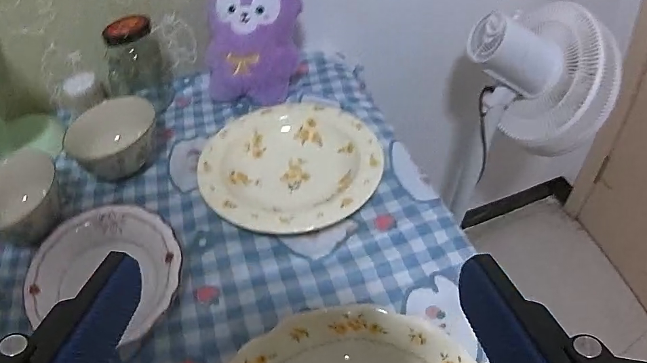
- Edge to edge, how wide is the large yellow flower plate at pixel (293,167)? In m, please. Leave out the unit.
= 0.206
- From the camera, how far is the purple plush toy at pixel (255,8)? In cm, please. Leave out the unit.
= 54.7
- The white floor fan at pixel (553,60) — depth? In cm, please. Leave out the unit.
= 60.8
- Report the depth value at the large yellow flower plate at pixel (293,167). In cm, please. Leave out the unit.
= 49.6
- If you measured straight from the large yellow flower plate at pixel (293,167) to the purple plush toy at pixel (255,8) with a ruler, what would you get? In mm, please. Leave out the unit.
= 225
